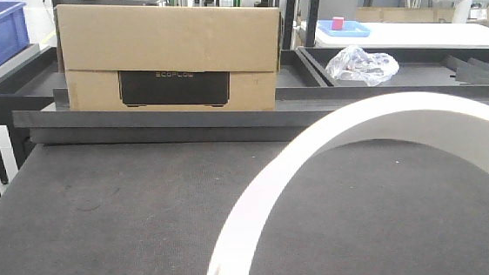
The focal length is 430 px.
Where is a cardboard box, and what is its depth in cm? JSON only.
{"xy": [167, 36], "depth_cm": 91.5}
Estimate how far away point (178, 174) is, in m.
0.85
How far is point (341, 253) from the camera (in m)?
0.63
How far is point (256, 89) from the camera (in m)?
0.97
